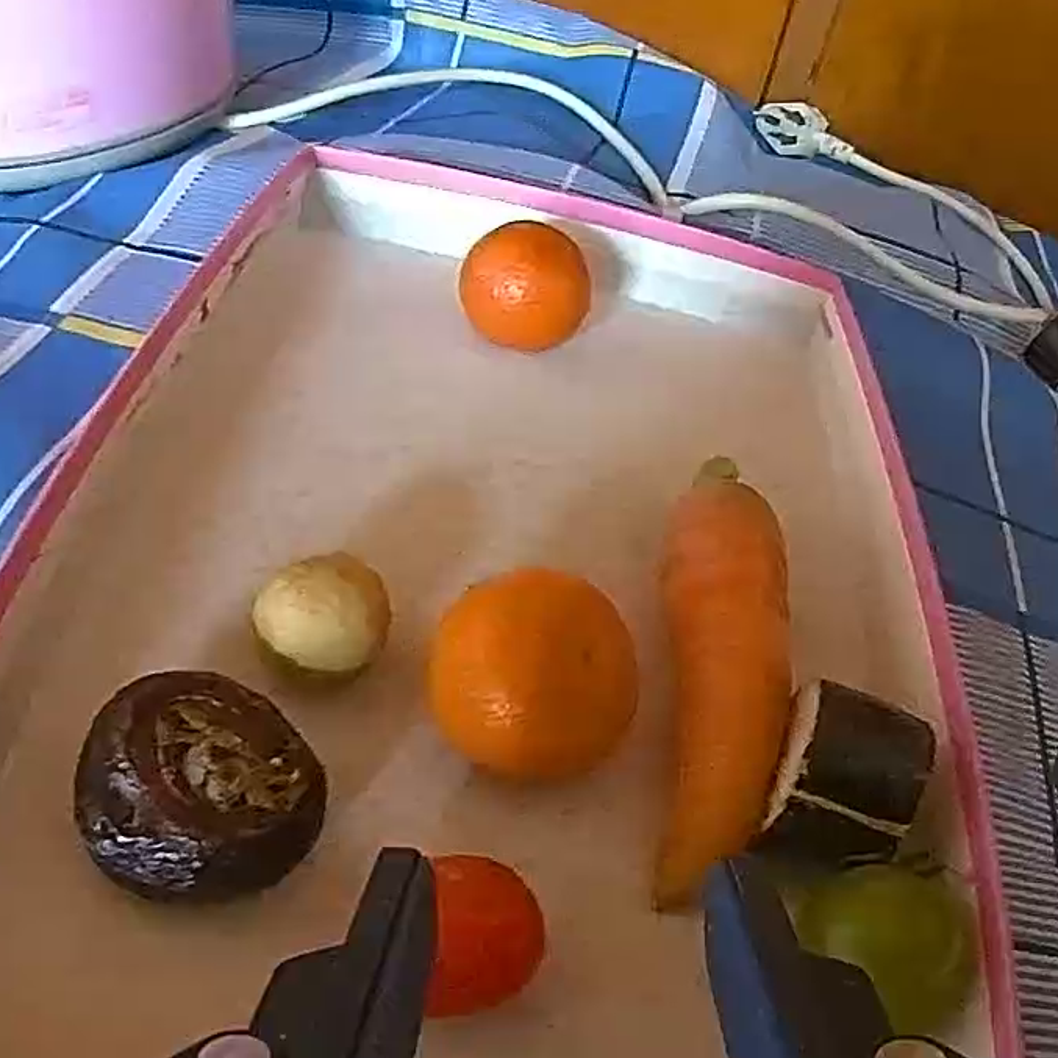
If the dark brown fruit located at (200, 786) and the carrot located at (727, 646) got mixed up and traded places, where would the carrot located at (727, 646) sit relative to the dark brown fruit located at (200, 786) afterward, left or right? Left.
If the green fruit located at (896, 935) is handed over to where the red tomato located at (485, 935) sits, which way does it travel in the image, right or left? Left.
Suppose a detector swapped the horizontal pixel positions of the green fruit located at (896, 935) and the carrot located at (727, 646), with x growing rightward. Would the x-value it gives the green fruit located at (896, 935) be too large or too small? Too small.
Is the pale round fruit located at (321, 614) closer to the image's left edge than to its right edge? Yes.
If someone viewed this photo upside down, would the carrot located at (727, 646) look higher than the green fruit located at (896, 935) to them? No.
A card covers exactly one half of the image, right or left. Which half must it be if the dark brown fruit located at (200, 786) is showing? Right.
